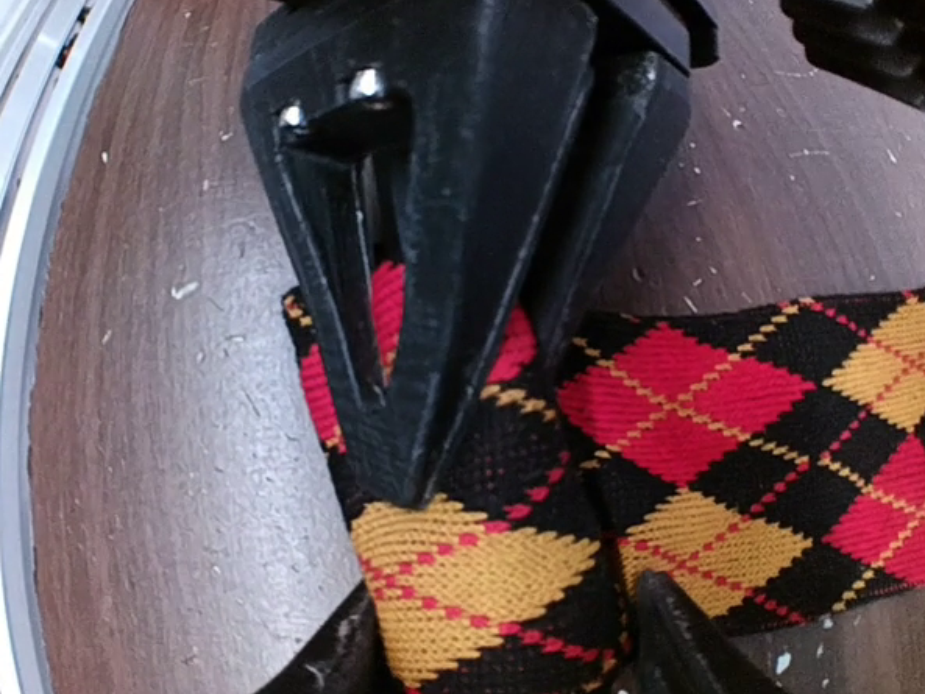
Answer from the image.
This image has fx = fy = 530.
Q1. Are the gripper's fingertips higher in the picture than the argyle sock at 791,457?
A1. No.

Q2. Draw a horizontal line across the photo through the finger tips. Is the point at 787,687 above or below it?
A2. In the photo, the point at 787,687 is below the finger tips.

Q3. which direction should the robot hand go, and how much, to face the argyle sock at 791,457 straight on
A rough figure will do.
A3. To center the argyle sock at 791,457 on the tool axis, the gripper moves 6 centimetres to the right and 2 centimetres up.

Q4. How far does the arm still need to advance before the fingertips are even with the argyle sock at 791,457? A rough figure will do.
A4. The argyle sock at 791,457 lies ahead of the gripper tips, along the gripper axis, by 2 centimetres.

